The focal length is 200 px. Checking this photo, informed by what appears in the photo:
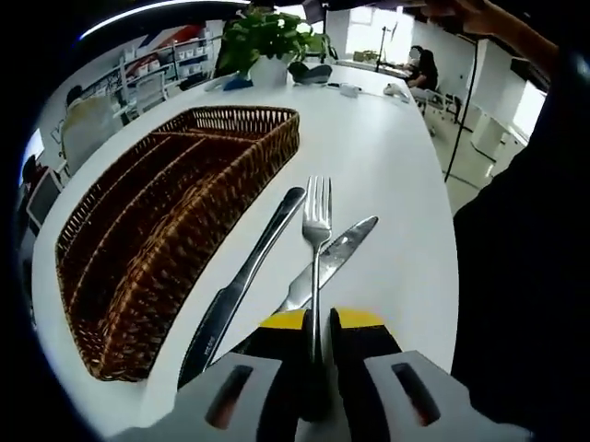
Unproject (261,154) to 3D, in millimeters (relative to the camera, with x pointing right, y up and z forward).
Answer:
(-51, 69, 175)

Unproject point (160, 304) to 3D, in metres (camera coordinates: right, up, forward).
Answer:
(-0.108, -0.056, 0.096)

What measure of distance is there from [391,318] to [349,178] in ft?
0.516

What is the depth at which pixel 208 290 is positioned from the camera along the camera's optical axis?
0.422 ft

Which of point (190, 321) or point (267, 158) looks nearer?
point (190, 321)

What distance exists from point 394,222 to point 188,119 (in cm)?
39.5

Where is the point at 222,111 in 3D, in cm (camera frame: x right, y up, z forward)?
(-15.4, 19.2, 26.1)

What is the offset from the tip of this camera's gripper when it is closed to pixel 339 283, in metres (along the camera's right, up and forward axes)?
(0.023, 0.006, 0.016)

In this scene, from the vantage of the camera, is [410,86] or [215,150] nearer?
[215,150]

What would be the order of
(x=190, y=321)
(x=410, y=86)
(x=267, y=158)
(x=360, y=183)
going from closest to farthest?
(x=190, y=321), (x=267, y=158), (x=360, y=183), (x=410, y=86)

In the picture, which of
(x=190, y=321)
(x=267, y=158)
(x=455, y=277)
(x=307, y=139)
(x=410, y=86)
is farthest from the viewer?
(x=410, y=86)

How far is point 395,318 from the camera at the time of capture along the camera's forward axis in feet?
0.405

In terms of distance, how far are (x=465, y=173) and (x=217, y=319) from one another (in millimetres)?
2364

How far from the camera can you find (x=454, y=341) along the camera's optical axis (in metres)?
0.106

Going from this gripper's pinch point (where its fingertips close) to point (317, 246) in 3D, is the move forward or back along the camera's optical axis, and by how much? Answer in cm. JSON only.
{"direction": "forward", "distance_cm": 3.4}

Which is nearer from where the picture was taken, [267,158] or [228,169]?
[228,169]

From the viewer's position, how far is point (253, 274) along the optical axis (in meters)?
0.140

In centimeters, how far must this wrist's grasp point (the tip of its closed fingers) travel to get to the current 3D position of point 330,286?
2.1

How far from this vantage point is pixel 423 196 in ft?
0.688

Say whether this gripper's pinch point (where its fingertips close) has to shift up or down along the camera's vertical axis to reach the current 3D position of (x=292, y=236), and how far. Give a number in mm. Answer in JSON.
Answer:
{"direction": "up", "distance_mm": 41}

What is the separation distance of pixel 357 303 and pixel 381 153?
8.78 inches

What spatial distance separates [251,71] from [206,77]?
1420 millimetres

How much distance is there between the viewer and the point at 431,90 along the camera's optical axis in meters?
1.731

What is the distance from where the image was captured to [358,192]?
0.204m

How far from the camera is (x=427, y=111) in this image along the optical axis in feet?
9.570

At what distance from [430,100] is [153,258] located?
2.953 metres

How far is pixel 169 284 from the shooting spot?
0.103m
